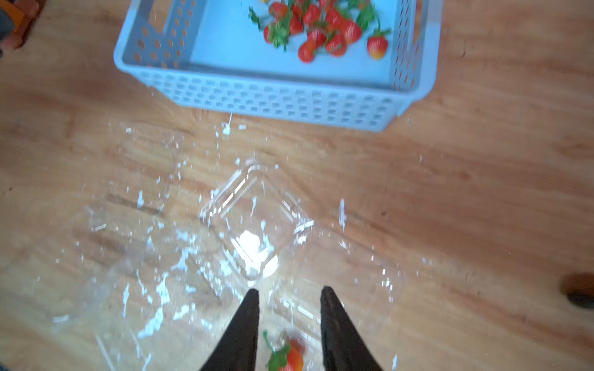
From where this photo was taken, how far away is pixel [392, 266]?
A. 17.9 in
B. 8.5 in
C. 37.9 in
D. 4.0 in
B
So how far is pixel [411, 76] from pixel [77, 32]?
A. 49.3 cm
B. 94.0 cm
A
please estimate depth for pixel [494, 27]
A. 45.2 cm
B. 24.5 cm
B
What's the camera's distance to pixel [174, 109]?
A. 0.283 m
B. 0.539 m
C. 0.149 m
A
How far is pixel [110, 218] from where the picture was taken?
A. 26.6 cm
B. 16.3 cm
A
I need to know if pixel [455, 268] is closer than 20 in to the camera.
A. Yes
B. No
A
